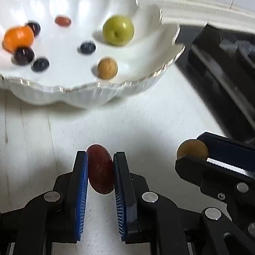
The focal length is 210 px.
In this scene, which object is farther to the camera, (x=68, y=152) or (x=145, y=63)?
(x=145, y=63)

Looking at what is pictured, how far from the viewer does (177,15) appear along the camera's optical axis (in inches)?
17.73

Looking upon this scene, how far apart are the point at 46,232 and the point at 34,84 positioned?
120mm

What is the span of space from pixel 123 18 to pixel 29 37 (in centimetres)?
14.0

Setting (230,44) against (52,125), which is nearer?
(52,125)

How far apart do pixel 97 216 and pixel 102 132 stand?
9.0 cm

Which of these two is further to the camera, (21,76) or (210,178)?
(21,76)

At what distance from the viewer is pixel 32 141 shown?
19.5 centimetres

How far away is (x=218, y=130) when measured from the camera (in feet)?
0.845

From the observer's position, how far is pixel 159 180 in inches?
7.93

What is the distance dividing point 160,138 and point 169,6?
356 millimetres

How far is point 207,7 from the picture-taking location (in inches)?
18.01

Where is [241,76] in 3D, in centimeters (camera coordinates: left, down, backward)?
(-17.2, -7.0, -27.0)

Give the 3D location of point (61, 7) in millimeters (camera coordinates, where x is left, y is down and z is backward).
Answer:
(115, -215, -312)

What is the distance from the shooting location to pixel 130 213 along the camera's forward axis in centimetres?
7.7

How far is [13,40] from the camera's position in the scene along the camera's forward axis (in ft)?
0.746

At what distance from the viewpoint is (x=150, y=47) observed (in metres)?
0.289

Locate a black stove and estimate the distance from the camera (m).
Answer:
(254, 64), 0.294 m

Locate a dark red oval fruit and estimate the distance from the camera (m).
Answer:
(100, 168), 0.122 m
